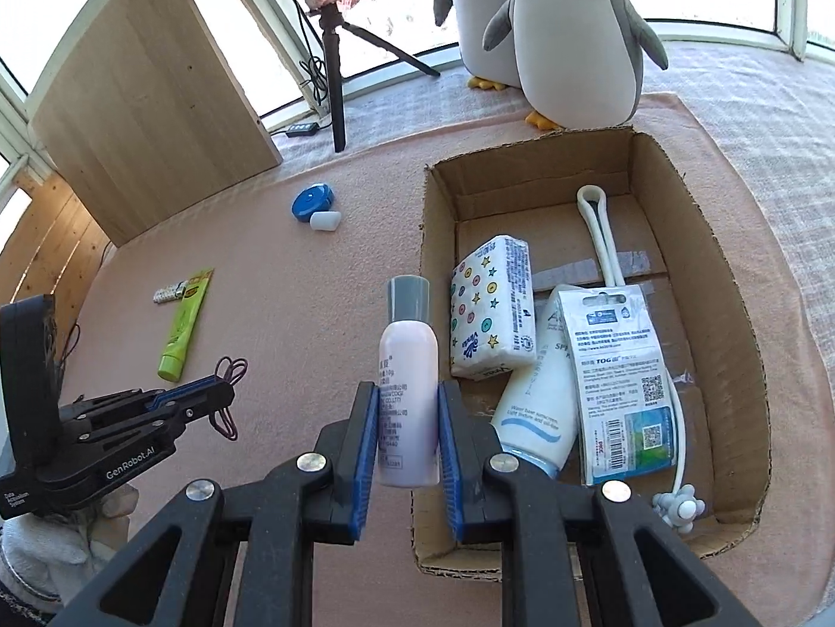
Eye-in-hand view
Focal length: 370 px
Which has less clearance from the photo's bottom edge, the blue cap at pixel (317, 196) or the small pink bottle at pixel (410, 345)?
The small pink bottle
If a scanner read this picture from top to bottom, which of the small pink bottle at pixel (410, 345) or the blue cap at pixel (317, 196) would get scanned first?
The blue cap
